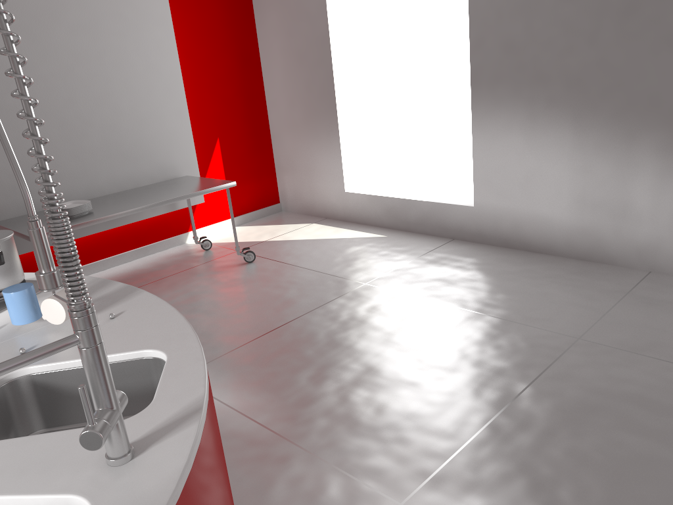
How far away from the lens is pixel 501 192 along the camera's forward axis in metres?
4.37

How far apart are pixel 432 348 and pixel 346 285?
1.11m

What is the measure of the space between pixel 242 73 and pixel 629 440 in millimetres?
4700

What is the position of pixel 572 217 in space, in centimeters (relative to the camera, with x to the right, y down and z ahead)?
(163, -24, 404)

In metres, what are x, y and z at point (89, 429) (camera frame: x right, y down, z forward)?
(-0.40, 0.29, 0.95)

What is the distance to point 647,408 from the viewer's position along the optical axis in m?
2.45

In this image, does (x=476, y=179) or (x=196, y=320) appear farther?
(x=476, y=179)

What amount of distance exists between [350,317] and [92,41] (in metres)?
2.85

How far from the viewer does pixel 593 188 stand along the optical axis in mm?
3881

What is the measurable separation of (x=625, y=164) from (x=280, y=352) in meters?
2.45

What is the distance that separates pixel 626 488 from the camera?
204 centimetres

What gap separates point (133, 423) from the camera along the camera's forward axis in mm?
1159

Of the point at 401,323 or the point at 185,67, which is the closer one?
the point at 401,323

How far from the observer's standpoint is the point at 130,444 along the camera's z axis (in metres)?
1.07

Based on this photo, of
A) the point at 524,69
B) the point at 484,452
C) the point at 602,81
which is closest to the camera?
the point at 484,452

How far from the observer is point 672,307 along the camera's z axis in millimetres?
3282

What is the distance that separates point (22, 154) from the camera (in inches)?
163

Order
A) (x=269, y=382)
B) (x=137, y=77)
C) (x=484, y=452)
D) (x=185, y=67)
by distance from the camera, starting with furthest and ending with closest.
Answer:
(x=185, y=67), (x=137, y=77), (x=269, y=382), (x=484, y=452)

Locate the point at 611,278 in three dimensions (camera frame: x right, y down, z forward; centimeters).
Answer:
(177, 17, 374)

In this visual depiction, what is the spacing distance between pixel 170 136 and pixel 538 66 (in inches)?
116

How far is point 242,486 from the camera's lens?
2248mm

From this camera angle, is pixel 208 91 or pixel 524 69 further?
pixel 208 91

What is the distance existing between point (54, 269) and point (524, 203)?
3.76 m
